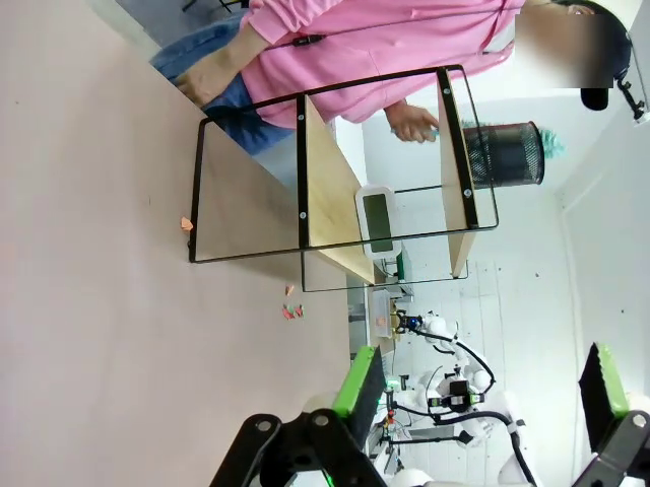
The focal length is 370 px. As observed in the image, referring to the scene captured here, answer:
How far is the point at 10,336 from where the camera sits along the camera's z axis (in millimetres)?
238

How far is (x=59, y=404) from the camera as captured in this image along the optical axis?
27.3cm

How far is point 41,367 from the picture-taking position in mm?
264

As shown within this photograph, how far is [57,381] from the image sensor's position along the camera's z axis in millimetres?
278

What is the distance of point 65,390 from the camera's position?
0.285m
